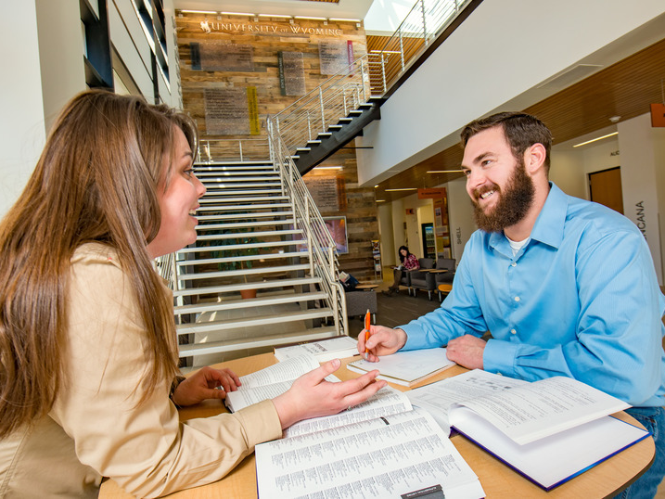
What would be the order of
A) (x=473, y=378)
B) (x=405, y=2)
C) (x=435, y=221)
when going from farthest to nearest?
(x=435, y=221) → (x=405, y=2) → (x=473, y=378)

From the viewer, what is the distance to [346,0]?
33.0 feet

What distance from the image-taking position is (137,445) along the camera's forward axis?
24.7 inches

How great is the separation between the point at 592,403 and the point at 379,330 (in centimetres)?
68

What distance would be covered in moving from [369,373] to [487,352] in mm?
493

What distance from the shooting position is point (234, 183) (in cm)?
776

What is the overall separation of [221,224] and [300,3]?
7178 millimetres

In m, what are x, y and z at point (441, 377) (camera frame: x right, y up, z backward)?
(0.31, -0.37, -1.12)

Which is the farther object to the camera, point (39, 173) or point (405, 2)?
point (405, 2)

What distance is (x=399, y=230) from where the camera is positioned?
1804 centimetres

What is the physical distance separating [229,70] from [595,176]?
382 inches

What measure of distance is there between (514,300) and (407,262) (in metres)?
7.99

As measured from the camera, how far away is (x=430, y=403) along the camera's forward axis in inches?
35.5

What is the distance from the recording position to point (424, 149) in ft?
21.5

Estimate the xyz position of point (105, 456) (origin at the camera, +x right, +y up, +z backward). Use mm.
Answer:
(-348, -318, -609)

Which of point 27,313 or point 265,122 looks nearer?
point 27,313

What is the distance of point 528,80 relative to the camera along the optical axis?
406 cm

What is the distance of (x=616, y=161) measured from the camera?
904cm

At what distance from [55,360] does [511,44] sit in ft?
16.3

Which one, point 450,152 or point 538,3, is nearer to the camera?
point 538,3

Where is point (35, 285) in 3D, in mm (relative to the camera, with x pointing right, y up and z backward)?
(-453, -54, -610)

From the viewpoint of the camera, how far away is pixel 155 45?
309 inches

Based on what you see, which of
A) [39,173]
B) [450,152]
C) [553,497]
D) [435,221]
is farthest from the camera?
[435,221]
